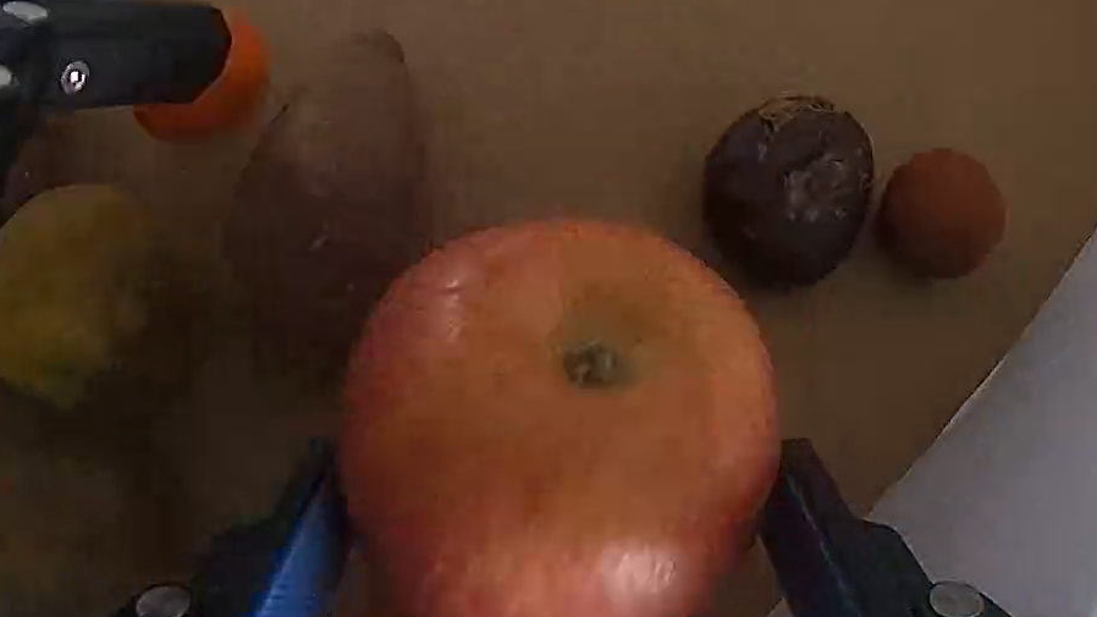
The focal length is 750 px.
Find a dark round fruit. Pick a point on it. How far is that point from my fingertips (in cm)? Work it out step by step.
Where the fingertips would meet: at (561, 465), depth ≈ 12.9 cm
Dark round fruit: at (790, 172), depth ≈ 15.5 cm
Forward = object depth - fingertip depth = 15.5 - 12.9 = 2.6 cm
Right of the fingertips ≈ 4.9 cm
Down from the fingertips ≈ -5.5 cm
Straight-line distance = √(forward² + right² + down²) = √(2.6² + 4.9² + (-5.5)²) = 7.8 cm
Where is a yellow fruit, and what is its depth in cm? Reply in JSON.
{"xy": [71, 304], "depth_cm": 12.5}
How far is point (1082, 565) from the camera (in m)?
0.086
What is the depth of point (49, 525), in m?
0.121
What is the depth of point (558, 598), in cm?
8.3
